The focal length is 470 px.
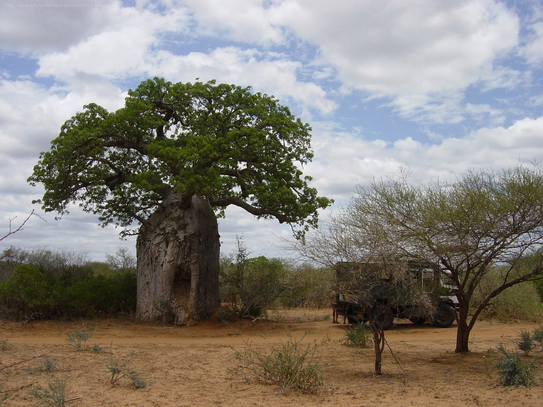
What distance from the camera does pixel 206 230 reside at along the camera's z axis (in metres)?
16.5

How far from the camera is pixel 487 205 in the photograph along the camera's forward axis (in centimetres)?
858

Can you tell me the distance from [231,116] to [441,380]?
1108cm

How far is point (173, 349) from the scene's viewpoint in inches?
446

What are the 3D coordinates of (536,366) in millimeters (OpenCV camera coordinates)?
(4267, 2626, 7584)

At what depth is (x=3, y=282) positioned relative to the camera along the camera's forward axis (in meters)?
16.4

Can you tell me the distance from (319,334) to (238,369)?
6393 millimetres

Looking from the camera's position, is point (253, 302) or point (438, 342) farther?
point (253, 302)

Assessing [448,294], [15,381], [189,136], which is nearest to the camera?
[15,381]

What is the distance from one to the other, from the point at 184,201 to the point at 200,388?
9.54 m

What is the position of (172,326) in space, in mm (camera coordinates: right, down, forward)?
(-3170, 3941, 15211)

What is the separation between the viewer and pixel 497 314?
18023mm

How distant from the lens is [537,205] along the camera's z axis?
846 cm

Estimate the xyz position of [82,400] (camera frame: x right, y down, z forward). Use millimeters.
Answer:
(-2504, 2614, 6271)

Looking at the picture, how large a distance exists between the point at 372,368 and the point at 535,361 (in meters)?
2.96

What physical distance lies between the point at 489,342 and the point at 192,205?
1016 centimetres

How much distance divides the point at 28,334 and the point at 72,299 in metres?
2.55

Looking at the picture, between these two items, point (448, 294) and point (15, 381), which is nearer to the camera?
point (15, 381)

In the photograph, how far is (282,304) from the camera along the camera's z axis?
23683mm

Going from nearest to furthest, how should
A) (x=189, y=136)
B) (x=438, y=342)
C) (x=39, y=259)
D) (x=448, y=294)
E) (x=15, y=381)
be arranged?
(x=15, y=381) → (x=448, y=294) → (x=438, y=342) → (x=189, y=136) → (x=39, y=259)

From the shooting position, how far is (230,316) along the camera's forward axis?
16.2 metres

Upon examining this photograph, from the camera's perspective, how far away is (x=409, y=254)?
28.4 feet

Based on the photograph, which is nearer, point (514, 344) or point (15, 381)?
point (15, 381)
